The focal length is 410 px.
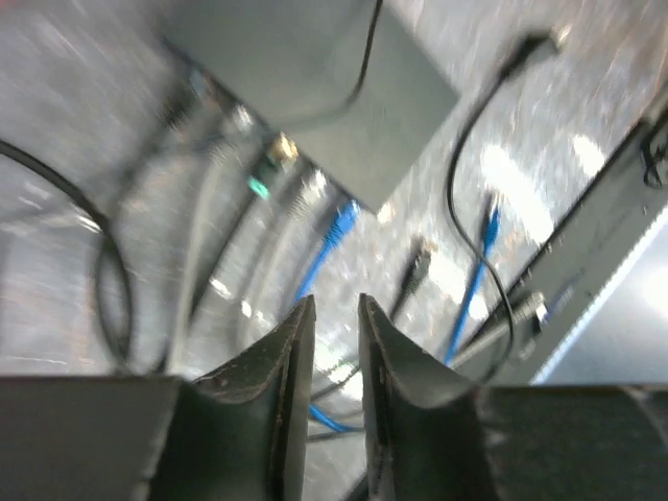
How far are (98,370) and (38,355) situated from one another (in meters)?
0.03

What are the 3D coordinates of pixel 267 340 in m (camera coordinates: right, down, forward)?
(-0.018, 0.022, 0.100)

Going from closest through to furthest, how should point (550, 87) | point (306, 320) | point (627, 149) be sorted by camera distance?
point (306, 320) → point (550, 87) → point (627, 149)

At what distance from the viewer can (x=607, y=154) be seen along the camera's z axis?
0.40m

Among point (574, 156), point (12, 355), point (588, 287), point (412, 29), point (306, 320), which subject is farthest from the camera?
point (588, 287)

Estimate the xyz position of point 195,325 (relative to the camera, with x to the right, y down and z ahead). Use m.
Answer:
(-0.094, 0.048, 0.268)

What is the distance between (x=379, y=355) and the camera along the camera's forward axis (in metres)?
0.09

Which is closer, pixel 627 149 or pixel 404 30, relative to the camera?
pixel 404 30

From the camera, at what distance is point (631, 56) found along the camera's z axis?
0.37 metres

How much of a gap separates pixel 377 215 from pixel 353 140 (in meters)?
0.07

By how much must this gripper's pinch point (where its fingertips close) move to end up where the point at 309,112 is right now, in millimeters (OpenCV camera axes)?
(-16, -99, 86)

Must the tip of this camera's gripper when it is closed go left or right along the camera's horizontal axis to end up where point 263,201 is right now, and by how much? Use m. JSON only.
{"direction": "left", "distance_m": 0.047}

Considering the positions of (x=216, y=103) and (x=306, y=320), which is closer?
(x=306, y=320)

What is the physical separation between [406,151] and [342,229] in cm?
6.6

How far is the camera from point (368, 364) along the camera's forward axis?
99mm

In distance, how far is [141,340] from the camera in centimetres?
25.5

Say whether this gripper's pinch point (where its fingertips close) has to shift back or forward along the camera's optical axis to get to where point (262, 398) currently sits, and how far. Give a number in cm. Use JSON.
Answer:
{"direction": "back", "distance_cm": 9.2}

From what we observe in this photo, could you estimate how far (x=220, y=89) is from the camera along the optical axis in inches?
8.69

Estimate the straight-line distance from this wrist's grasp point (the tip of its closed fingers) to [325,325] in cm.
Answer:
16.6

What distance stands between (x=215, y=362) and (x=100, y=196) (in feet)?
0.42

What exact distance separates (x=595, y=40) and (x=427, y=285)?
0.26 meters

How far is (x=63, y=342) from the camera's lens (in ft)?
0.77

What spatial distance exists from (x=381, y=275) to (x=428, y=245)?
0.155 feet

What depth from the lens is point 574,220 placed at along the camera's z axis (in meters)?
0.40

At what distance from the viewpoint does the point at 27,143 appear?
20.3 cm

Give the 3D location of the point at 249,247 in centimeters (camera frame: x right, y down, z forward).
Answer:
(-5.9, -0.3, 26.9)

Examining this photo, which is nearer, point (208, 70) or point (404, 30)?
point (208, 70)
